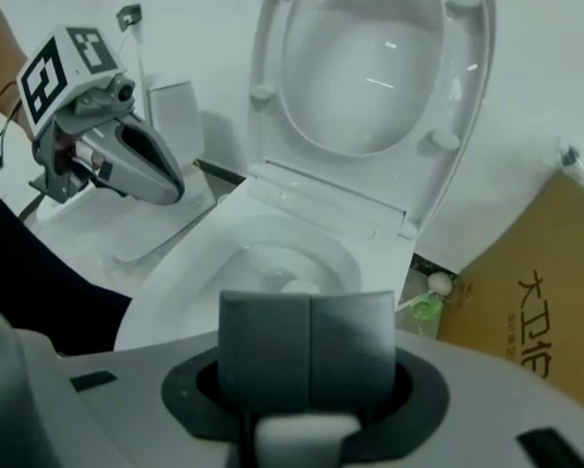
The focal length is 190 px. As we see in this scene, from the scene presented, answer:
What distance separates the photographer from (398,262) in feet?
0.961

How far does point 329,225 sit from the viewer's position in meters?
0.335

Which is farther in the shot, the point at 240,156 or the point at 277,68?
the point at 240,156

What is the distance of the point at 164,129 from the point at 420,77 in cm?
76.4

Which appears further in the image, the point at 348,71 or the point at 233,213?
the point at 233,213

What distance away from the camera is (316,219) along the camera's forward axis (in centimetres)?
34.4

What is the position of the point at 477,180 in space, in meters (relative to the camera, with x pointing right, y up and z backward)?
(0.535, 0.155, -0.402)

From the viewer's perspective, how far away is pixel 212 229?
13.44 inches

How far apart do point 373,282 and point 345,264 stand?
0.067 meters

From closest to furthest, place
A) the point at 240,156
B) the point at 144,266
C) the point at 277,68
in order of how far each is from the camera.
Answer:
the point at 277,68 → the point at 144,266 → the point at 240,156

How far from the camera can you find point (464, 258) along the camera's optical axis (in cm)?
58.0

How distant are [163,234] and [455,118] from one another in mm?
1072

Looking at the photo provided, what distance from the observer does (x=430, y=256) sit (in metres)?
0.667

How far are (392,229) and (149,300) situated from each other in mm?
414

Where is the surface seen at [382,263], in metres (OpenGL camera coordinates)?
(0.148, -0.050, -0.293)

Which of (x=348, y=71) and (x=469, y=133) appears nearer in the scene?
(x=469, y=133)

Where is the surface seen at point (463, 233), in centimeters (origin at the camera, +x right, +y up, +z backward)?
(60.1, -0.1, -52.9)

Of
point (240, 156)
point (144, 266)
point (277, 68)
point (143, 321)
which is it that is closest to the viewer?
point (143, 321)

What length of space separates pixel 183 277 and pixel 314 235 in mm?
242

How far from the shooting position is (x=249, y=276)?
0.461 meters

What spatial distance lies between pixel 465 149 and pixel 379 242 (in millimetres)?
196

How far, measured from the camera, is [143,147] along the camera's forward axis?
0.164 meters

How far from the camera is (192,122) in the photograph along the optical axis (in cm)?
64.5
